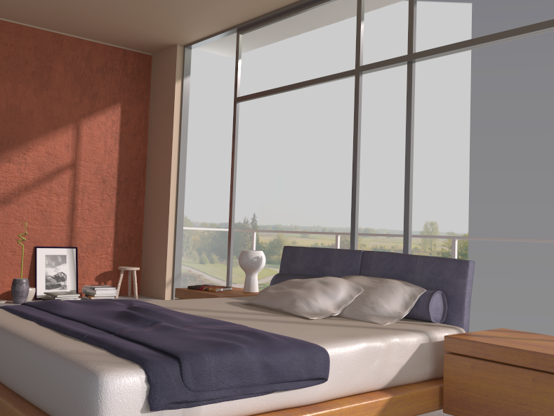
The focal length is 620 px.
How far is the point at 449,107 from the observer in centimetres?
2417

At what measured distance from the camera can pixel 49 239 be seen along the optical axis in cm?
667

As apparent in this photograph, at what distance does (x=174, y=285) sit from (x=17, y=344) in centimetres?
425

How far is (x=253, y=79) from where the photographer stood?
24113 mm

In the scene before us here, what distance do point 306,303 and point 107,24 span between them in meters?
4.13

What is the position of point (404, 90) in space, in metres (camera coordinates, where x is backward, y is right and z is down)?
(-24.18, 4.98, -4.58)

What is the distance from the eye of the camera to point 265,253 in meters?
23.9

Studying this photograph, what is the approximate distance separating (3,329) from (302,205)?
21.1 meters

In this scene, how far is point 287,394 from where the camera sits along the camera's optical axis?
264 cm

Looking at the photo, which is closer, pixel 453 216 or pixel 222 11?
pixel 222 11

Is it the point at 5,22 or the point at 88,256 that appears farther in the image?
the point at 88,256

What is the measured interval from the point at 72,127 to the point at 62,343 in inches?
185

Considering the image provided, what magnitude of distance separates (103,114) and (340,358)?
5098 mm

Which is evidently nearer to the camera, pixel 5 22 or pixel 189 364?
pixel 189 364

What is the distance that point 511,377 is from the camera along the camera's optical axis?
9.59ft

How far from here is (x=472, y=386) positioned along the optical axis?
307 cm

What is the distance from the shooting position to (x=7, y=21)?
6.38m

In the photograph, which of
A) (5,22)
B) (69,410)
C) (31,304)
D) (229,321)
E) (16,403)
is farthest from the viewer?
(5,22)

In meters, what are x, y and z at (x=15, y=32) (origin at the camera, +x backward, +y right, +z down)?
(-6.44, -2.73, -1.83)

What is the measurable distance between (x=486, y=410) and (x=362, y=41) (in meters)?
3.09

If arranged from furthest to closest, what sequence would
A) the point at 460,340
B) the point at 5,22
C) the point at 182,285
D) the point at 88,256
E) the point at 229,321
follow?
1. the point at 182,285
2. the point at 88,256
3. the point at 5,22
4. the point at 229,321
5. the point at 460,340

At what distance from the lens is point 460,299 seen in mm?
3680

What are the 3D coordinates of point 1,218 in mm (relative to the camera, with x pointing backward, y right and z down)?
(-6346, -2820, 111)
